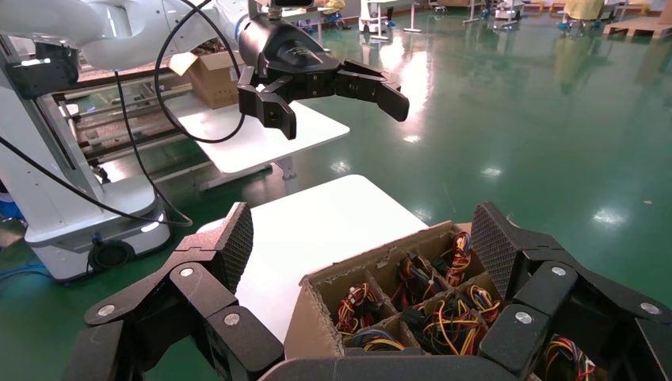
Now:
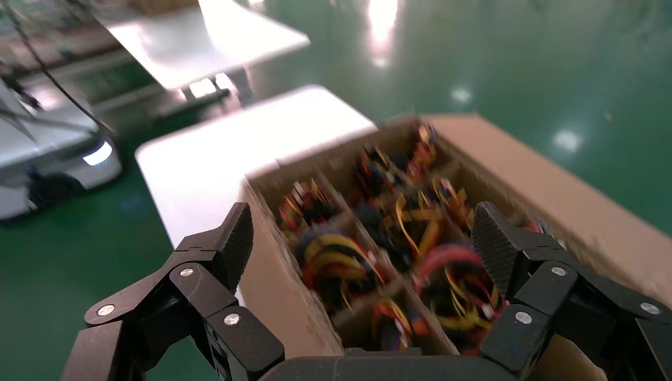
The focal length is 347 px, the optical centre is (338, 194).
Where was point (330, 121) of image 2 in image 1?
[369, 208]
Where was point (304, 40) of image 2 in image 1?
[346, 132]
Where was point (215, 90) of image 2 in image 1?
[259, 165]
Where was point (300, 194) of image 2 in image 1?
[354, 295]
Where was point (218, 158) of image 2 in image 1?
[267, 240]
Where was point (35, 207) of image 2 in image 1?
[91, 270]
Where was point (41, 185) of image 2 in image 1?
[100, 250]
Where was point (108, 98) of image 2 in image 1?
[165, 171]
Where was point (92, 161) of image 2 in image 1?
[146, 229]
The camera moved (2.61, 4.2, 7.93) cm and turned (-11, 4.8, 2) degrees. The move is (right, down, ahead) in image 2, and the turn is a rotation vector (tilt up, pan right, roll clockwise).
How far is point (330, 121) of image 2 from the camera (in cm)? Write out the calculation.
Match in image 1: (369, 208)
Lens distortion: small
Without the rotation = (369, 208) rotated by (11, -4.8, -2) degrees = (339, 140)
Disparity in y = 140 - 121 = 19 px
Pixels from centre = 140 - 194 = -54 px
Depth = (focal length × move down - pixels from centre × move ahead) / disparity = (347 × 4.2 - (-54) × 7.93) / 19 = (1457.4 - (-428.22)) / 19 = 1885.62 / 19 = 99.2 cm
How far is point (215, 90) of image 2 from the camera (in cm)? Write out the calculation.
Match in image 1: (259, 165)
Lens distortion: small
Without the rotation = (259, 165) rotated by (11, -4.8, -2) degrees = (222, 98)
Disparity in y = 98 - 90 = 8 px, too small to triangulate
Depth by eye ≈ 242.8 cm
